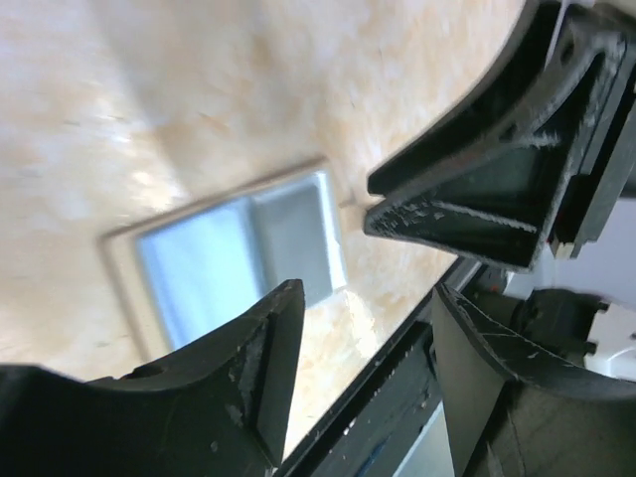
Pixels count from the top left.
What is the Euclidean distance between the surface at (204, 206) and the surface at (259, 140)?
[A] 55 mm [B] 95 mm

A

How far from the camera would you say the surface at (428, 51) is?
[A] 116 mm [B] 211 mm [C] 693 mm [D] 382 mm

D

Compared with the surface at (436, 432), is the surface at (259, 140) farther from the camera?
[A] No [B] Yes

A

